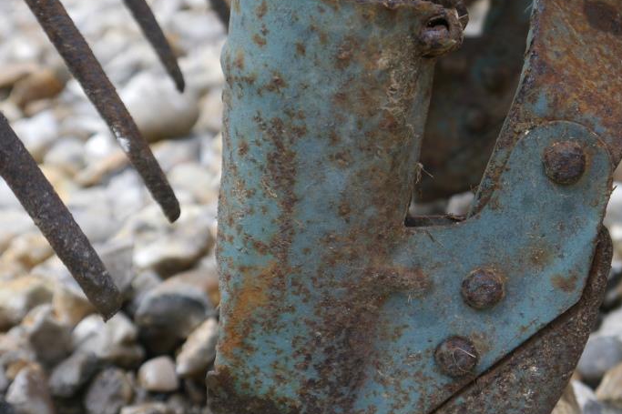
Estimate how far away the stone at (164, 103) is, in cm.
82.9
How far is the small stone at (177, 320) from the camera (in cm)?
60.4
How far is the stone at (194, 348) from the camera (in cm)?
56.7
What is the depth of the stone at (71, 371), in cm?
56.0
